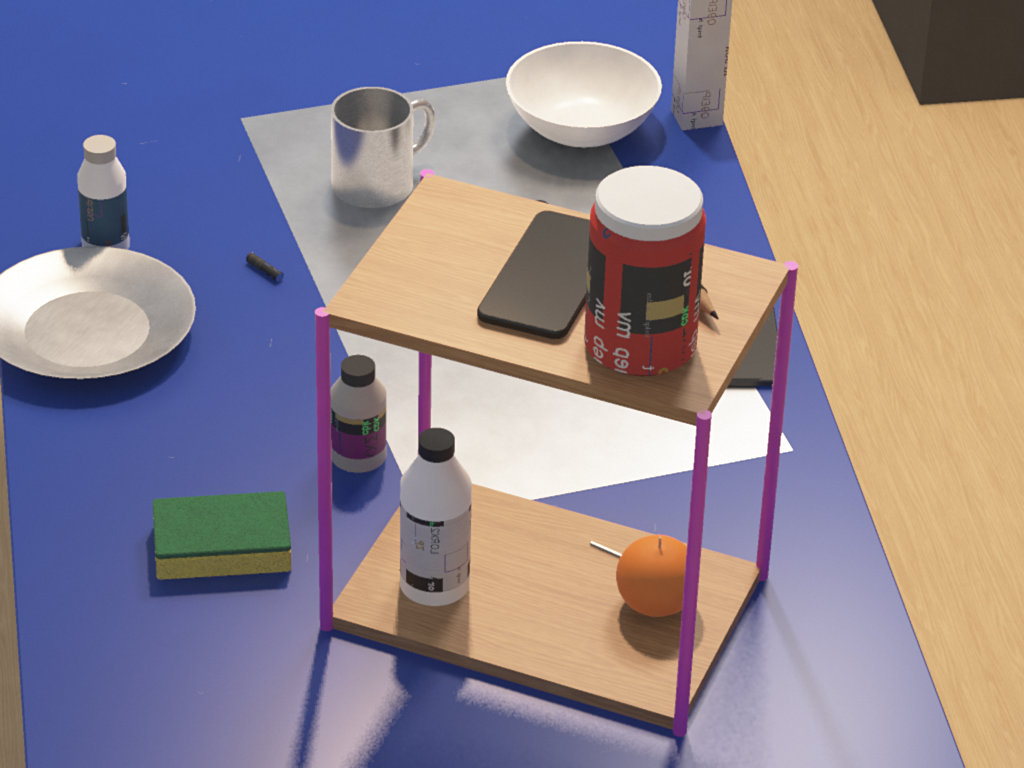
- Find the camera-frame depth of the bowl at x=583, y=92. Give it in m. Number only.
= 3.42
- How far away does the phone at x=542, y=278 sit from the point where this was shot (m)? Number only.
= 2.62
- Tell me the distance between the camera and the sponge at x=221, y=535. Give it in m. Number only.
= 2.84
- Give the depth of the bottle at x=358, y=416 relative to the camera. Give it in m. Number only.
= 2.91
